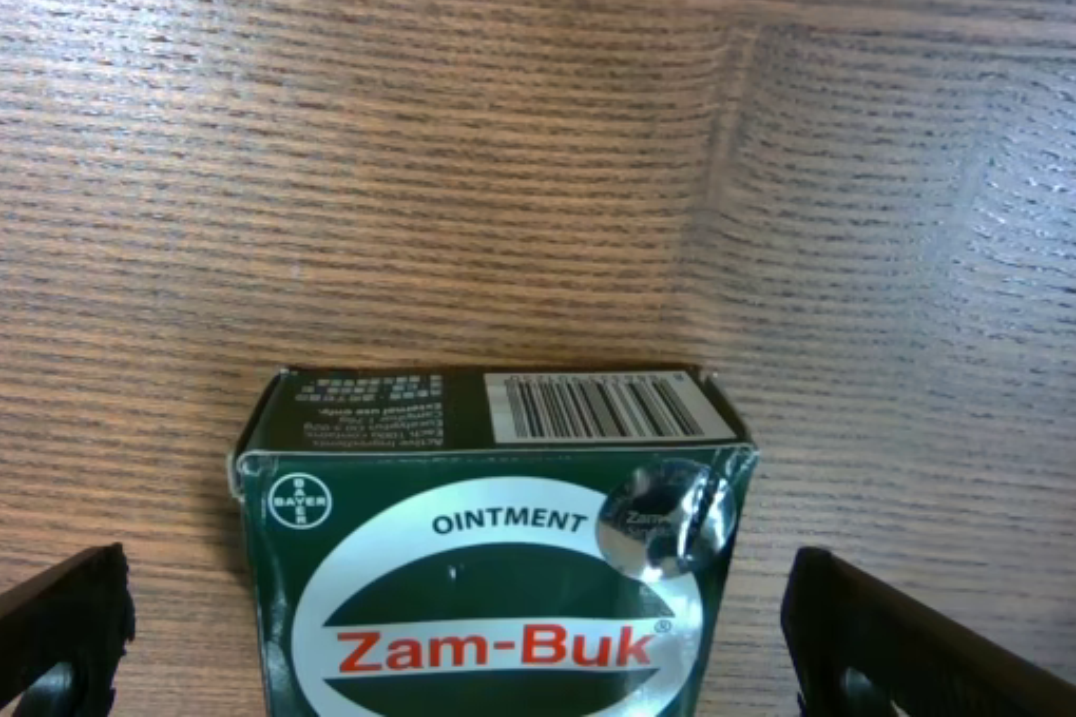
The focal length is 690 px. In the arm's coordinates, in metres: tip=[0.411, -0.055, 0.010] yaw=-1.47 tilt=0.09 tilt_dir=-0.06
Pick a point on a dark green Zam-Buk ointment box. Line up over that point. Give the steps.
Dark green Zam-Buk ointment box: pixel (492, 549)
Going straight down, the gripper lands at: (456, 581)
Error right in the image: about 0.004 m
Error up in the image: about 0.011 m
Image right, in the arm's axes = (cos(yaw), sin(yaw)) = (cos(-1.47), sin(-1.47)) = (0.101, -0.995)
Image up, in the arm's axes = (-sin(yaw), cos(yaw)) = (0.995, 0.101)
Move = error right * image right + error up * image up = 0.004 * (0.101, -0.995) + 0.011 * (0.995, 0.101) = (0.011, -0.003) m
Goal = tip + move = (0.411, -0.055) + (0.011, -0.003) = (0.422, -0.058) m
Distance to move = sqrt(0.011^2 + (-0.003)^2) = 0.011 m
Lined up to begin with (within 0.02 m)? 0.011 < 0.02, so yes
